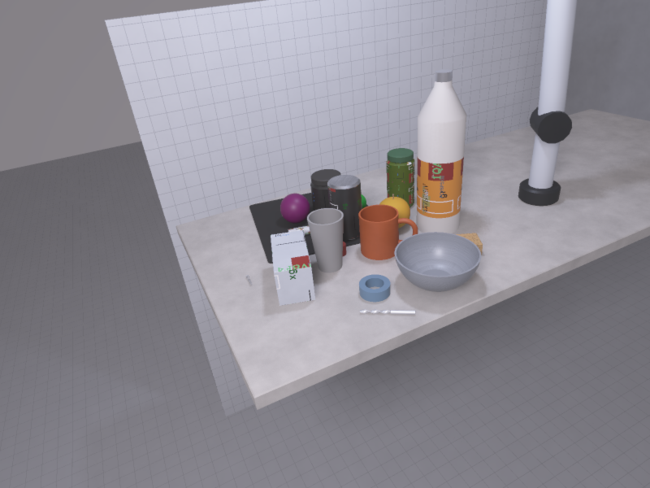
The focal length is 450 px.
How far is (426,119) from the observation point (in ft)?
2.693

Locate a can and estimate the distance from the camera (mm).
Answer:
(347, 202), 887 mm

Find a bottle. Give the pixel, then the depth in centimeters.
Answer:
[440,157], 84.1 centimeters

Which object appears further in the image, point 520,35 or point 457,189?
point 520,35

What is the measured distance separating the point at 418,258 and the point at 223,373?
100.1 centimetres

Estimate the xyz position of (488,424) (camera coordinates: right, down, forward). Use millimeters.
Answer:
(554, 609, 1535)

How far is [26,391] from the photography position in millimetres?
1862

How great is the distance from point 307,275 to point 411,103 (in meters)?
0.902

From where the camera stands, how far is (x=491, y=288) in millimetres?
762

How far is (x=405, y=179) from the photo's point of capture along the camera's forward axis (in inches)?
39.09

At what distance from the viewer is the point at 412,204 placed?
40.75 inches

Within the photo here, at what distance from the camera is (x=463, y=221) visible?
96.5 cm

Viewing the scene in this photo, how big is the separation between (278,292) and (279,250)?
0.080 m

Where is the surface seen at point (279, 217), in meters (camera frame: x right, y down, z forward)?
(-0.105, -0.061, 1.055)

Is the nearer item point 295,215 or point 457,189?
point 457,189

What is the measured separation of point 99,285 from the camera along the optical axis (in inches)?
98.31

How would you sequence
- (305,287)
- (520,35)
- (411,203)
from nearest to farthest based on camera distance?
(305,287), (411,203), (520,35)

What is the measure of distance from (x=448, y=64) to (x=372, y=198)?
0.630 m

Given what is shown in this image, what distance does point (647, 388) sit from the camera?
159.9 cm
